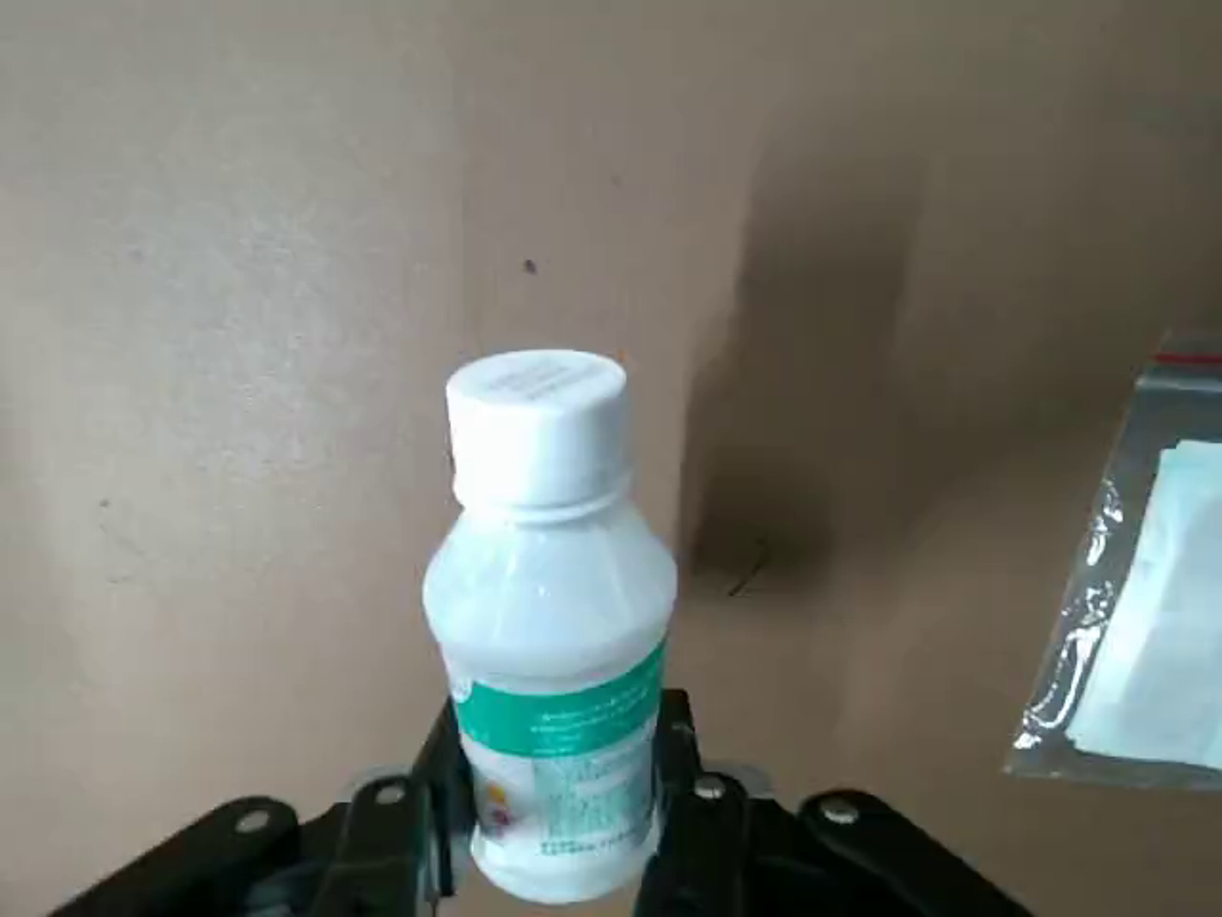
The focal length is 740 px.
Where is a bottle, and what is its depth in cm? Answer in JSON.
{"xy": [548, 581], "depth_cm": 11.1}
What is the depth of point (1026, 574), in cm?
18.7
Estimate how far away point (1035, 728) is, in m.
0.207
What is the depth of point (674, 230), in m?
0.164
